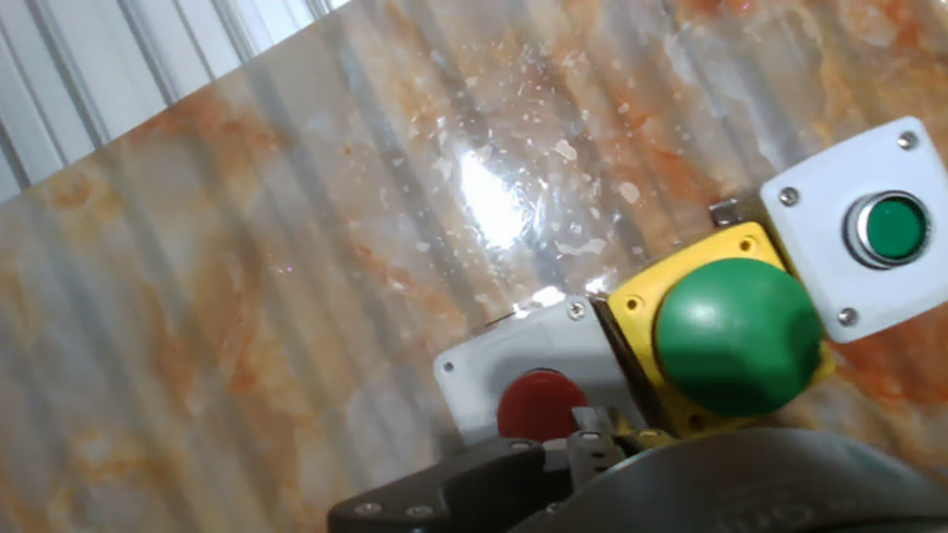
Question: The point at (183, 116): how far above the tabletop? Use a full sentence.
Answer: The point at (183, 116) is 0.0 centimeters above the tabletop.

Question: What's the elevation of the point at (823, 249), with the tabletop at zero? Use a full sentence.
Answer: Measured up from the tabletop, the point at (823, 249) is at 7.3 centimeters.

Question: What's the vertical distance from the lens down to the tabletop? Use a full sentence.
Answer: The lens's height over the tabletop is 34.4 centimeters.

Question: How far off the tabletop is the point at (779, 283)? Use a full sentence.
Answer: Measured up from the tabletop, the point at (779, 283) is at 8.5 centimeters.

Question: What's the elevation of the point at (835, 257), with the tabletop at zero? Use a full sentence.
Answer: Relative to the tabletop, the height of the point at (835, 257) is 7.3 centimeters.

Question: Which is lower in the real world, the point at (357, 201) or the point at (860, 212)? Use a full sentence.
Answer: Of the point at (357, 201) and the point at (860, 212), the point at (357, 201) is lower.

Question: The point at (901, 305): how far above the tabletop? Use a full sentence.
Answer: Relative to the tabletop, the height of the point at (901, 305) is 7.3 centimeters.

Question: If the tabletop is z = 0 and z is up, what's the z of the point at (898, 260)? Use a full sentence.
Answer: The point at (898, 260) is 8.3 centimeters above the tabletop.

